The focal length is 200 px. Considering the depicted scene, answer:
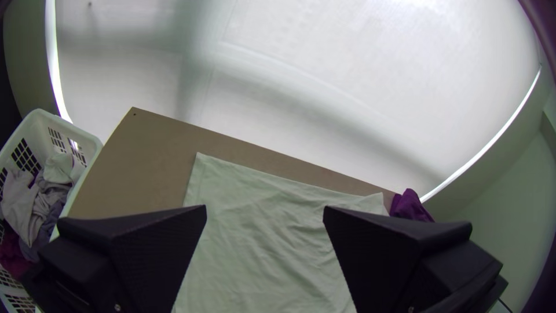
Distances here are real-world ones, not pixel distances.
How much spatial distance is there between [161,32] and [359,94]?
51.9cm

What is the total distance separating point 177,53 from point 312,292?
612mm

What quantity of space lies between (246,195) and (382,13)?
52.1cm

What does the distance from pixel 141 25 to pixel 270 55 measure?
324 millimetres

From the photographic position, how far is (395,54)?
36.4cm

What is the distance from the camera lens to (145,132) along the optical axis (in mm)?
422

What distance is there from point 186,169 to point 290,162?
279 mm

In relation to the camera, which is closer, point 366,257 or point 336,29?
point 366,257

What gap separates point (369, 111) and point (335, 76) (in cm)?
16.2

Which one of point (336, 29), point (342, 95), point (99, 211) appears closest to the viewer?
point (99, 211)

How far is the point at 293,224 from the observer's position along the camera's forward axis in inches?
17.16

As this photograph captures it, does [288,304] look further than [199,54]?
No

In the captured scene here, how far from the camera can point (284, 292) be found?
1.074 feet

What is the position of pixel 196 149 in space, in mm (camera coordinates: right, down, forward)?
(-159, -25, 455)

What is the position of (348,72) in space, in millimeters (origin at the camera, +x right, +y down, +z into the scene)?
(208, -214, 425)

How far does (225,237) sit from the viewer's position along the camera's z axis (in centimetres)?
35.9

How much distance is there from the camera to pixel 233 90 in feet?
1.57

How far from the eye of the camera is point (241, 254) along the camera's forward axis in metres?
0.35

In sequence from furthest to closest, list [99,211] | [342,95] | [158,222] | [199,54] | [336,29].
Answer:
[342,95] → [199,54] → [336,29] → [99,211] → [158,222]

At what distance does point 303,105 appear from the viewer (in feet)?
1.67

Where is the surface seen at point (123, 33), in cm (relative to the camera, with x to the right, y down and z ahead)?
(-34.5, -31.1, 32.4)

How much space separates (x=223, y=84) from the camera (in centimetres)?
46.5

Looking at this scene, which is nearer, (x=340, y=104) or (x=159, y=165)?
(x=159, y=165)
